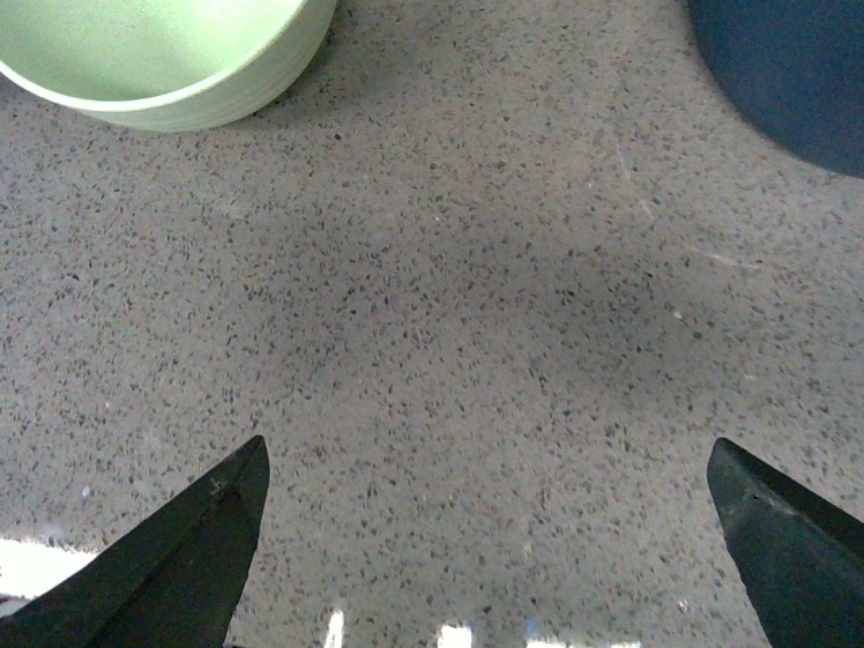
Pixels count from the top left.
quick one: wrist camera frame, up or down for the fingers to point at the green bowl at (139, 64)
Up
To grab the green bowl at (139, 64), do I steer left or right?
Left
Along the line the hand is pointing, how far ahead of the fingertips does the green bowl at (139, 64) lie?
Approximately 17.5cm
